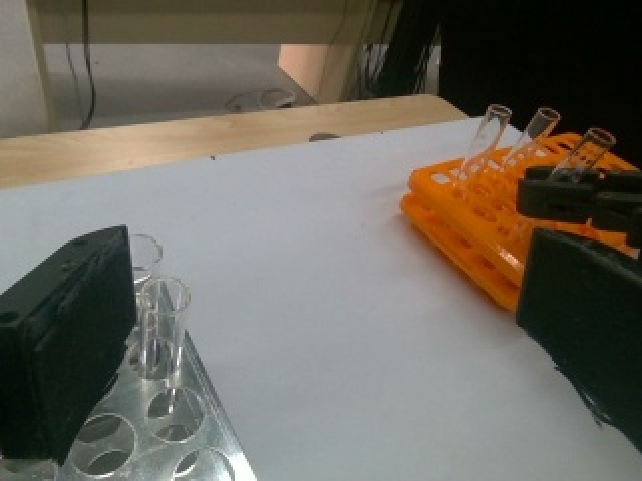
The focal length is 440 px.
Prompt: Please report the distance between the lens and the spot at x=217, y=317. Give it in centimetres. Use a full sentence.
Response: The spot at x=217, y=317 sits 26 cm from the camera.

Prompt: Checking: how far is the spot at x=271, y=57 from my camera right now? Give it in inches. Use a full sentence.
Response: From the lens, the spot at x=271, y=57 is about 95 in away.

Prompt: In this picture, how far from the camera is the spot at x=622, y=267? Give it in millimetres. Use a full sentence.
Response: From the viewpoint of this photo, the spot at x=622, y=267 is 77 mm away.

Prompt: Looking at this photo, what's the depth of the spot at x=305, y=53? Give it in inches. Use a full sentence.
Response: The spot at x=305, y=53 appears at a camera distance of 80 in.

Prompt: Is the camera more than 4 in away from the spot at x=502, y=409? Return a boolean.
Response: true

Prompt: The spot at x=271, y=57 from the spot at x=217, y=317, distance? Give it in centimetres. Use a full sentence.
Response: In the real scene, the spot at x=271, y=57 and the spot at x=217, y=317 are separated by 241 cm, point to point.

